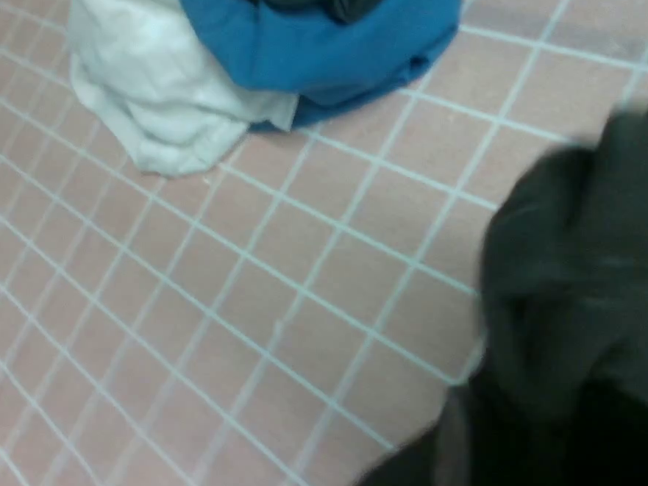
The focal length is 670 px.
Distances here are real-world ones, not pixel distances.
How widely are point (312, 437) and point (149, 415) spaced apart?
111 mm

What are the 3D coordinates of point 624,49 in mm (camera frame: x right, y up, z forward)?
(132, 85, 307)

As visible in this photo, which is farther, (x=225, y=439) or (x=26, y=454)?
(x=26, y=454)

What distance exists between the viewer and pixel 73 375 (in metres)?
0.420

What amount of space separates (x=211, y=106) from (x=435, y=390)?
0.209m

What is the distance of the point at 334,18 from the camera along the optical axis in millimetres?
330

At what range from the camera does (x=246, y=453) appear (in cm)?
33.5

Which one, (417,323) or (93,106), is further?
(93,106)

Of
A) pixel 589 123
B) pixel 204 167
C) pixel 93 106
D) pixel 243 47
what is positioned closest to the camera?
pixel 589 123

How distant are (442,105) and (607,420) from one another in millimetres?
266

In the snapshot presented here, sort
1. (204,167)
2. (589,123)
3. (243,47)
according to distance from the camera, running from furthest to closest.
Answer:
(204,167) → (243,47) → (589,123)

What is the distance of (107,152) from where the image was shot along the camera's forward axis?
0.477 metres

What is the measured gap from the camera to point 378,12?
0.332 meters

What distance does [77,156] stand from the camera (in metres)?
0.495

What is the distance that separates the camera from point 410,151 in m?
0.346

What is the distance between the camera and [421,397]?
11.72 inches

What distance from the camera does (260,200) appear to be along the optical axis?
38.7cm

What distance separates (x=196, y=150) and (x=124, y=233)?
0.077m

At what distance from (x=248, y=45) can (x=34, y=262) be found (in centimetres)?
25.2

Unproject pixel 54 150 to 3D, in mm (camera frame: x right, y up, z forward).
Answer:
(-210, 73, 513)

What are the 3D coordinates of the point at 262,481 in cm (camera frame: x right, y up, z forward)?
(-3.0, -11.8, 32.4)

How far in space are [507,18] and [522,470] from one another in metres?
0.299
